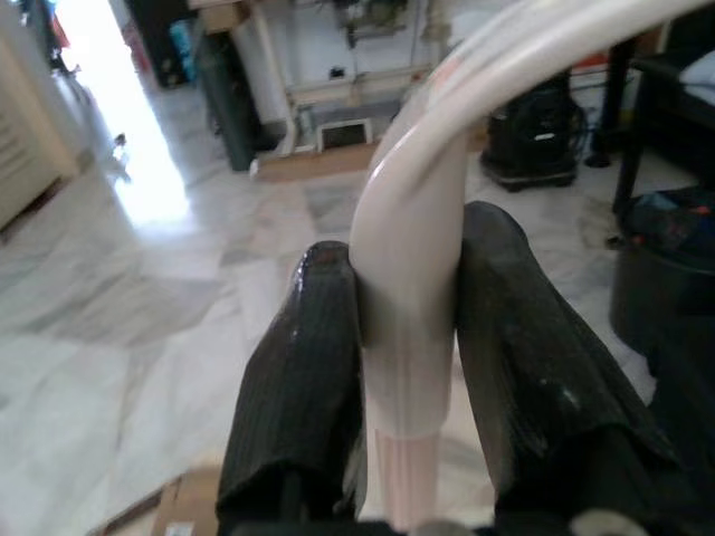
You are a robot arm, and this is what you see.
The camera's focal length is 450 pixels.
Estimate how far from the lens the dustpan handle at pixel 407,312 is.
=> Approximately 8.2 centimetres
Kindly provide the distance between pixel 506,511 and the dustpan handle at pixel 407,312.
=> Approximately 4.2 centimetres
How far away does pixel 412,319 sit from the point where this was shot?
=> Approximately 8.4 centimetres
